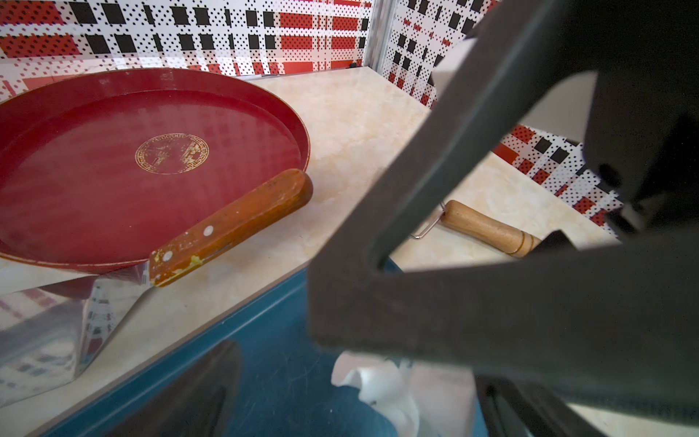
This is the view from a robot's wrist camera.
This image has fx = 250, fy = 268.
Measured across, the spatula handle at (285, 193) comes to 2.4 cm.
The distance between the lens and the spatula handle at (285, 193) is 15.2 cm.
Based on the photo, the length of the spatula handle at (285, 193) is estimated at 11.3 cm.
